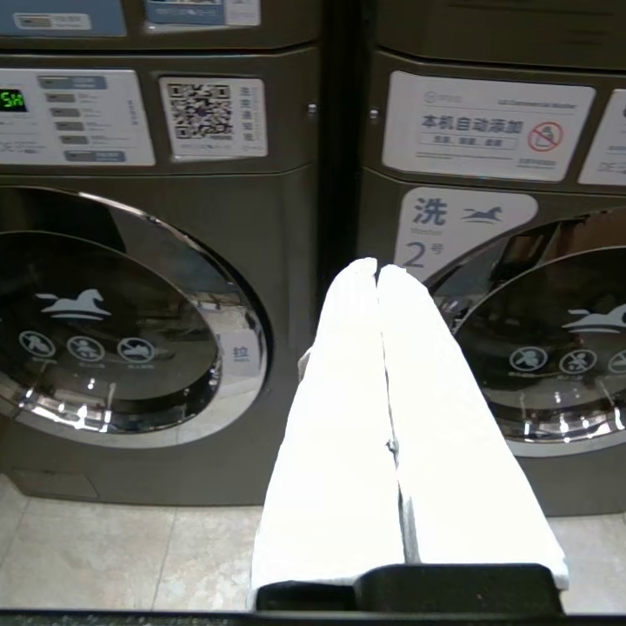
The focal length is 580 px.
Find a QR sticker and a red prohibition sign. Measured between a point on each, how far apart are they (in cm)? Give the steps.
QR sticker: at (213, 105), depth: about 58.7 cm
Red prohibition sign: at (545, 136), depth: about 58.8 cm
Difference in the image plane: about 34.3 cm
Depth difference = 58.8 - 58.7 = 0.1 cm
Straight-line distance = sqrt(difference in the image plane^2 + depth difference^2) = sqrt(34.3^2 + 0.1^2) = 34.3 cm
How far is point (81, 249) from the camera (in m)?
0.743
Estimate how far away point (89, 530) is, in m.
1.314
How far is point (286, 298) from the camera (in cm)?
81.5
